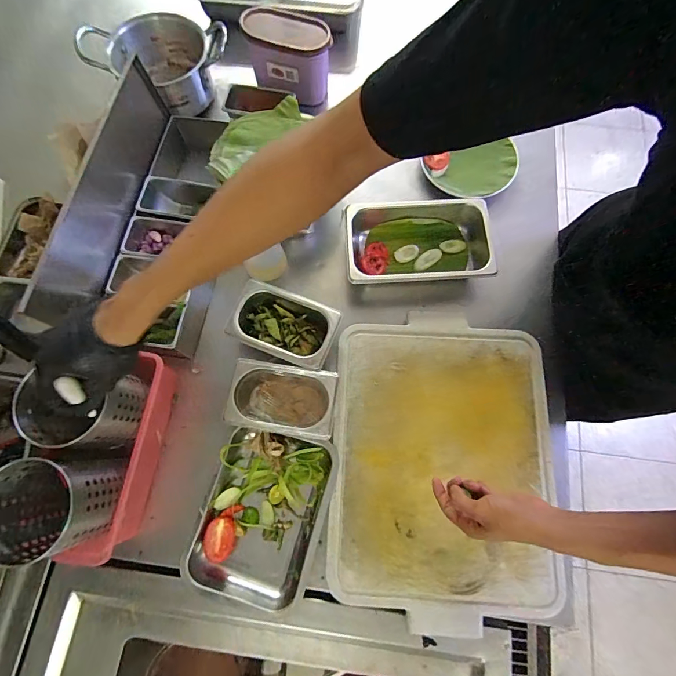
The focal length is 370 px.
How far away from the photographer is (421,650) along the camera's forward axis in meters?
0.543

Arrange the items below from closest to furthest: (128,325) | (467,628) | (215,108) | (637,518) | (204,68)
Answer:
(128,325) < (637,518) < (467,628) < (204,68) < (215,108)

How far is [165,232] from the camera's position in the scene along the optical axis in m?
0.692

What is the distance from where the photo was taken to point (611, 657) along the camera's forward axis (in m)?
1.254

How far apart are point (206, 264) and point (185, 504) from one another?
0.456 m

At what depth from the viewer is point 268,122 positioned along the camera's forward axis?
2.293 ft

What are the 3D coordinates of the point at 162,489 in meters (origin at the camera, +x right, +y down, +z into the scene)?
(-0.290, 0.249, 0.611)

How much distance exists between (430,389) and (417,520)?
0.201 m

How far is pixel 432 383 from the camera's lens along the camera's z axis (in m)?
0.618

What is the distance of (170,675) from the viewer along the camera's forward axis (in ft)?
2.042

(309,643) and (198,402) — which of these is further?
(198,402)

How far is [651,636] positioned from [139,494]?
175.2 cm

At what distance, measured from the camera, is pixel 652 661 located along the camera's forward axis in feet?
4.060

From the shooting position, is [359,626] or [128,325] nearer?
[128,325]

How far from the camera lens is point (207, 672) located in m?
0.635

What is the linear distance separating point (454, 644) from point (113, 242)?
84.6 cm

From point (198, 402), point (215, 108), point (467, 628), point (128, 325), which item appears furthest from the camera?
point (215, 108)

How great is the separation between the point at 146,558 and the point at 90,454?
18.7 cm

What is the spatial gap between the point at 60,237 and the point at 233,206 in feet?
1.523

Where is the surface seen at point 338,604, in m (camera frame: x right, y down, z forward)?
(0.001, 0.397, 0.552)

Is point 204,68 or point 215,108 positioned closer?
point 204,68

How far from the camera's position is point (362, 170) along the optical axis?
368 millimetres

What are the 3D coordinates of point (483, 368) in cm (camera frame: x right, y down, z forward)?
(24.5, 5.1, 62.6)
